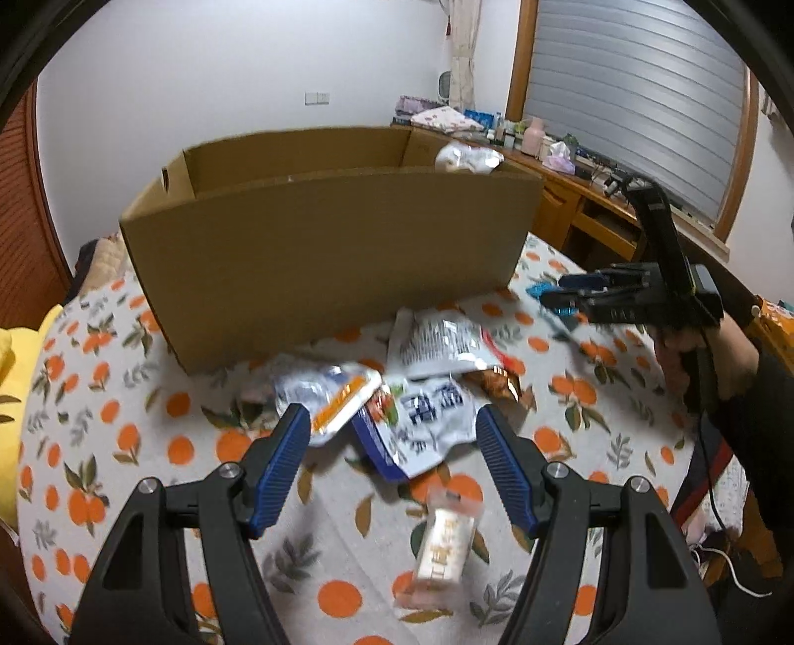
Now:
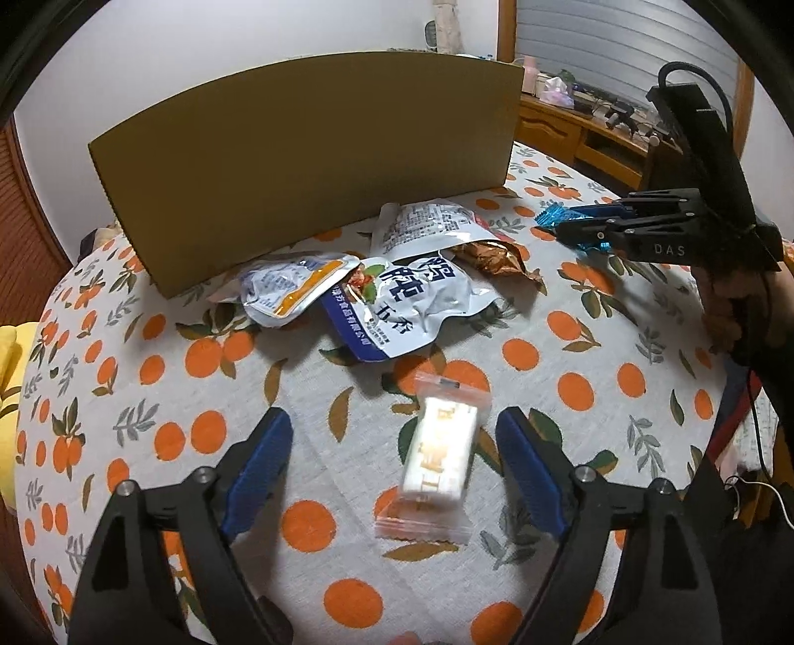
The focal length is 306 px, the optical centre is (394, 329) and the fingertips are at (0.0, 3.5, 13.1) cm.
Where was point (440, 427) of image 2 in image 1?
[446, 533]
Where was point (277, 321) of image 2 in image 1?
[313, 439]
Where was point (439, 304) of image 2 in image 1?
[448, 428]
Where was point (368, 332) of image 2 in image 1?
[390, 452]
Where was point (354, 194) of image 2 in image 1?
[373, 298]
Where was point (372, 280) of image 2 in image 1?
[393, 402]
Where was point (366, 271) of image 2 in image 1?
[388, 391]
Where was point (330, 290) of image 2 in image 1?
[358, 411]
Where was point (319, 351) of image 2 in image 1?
[345, 459]
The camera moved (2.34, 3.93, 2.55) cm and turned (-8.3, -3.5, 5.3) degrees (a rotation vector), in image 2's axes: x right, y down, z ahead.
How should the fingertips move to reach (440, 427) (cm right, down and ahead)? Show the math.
Same point in image 1: (446, 533)
Lens distortion: too large to triangulate
Estimated depth ≈ 10.0 cm
Right of the camera ≈ 1.6 cm
Down from the camera ≈ 3.4 cm
From the fingertips = (right, down, depth) - fingertips = (1.6, 3.4, 10.0) - (0.0, 3.5, 13.1) = (1.6, -0.1, -3.1) cm
Between the fingers? maybe
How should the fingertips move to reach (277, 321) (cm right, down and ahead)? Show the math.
Same point in image 1: (313, 439)
Lens distortion: too large to triangulate
Estimated depth ≈ 12.2 cm
Right of the camera ≈ -4.9 cm
Down from the camera ≈ -0.4 cm
From the fingertips = (right, down, depth) - fingertips = (-4.9, -0.4, 12.2) - (0.0, 3.5, 13.1) = (-4.9, -3.9, -0.9) cm
Between the fingers? no
